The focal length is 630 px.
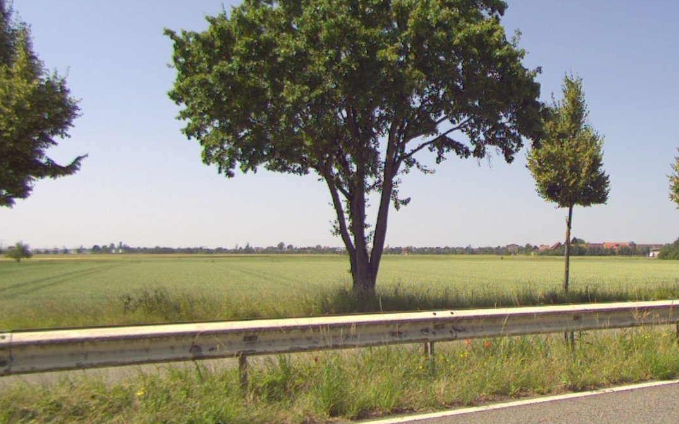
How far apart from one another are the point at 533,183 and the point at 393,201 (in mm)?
9488

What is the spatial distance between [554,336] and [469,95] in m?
14.2

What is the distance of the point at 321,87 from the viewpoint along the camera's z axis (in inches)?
645

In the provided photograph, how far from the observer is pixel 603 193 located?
26266 millimetres

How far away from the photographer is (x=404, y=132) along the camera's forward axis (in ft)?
65.8

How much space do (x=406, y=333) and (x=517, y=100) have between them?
14.9 metres

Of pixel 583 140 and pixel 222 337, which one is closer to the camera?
pixel 222 337

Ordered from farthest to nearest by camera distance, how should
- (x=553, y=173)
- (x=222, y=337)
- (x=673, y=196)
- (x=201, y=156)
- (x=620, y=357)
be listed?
(x=673, y=196), (x=553, y=173), (x=201, y=156), (x=620, y=357), (x=222, y=337)

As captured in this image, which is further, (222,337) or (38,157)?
(38,157)

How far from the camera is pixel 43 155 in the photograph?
1927cm

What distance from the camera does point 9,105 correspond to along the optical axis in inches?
693

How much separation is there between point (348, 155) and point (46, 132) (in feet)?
31.1

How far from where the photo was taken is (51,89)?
781 inches

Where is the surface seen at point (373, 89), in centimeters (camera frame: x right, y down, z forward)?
(94, -303, 1648)

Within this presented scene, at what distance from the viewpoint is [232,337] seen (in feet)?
19.2

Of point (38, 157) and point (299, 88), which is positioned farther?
point (38, 157)

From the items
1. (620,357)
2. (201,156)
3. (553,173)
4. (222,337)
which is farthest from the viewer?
(553,173)

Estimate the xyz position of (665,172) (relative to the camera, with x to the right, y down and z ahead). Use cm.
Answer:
(1724, -206, 3152)

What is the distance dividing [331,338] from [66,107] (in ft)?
54.1

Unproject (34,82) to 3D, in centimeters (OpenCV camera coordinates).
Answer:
(-806, -332, 1864)

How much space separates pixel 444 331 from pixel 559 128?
71.6 ft

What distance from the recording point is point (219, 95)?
1801 cm

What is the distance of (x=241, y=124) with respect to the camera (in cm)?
1955
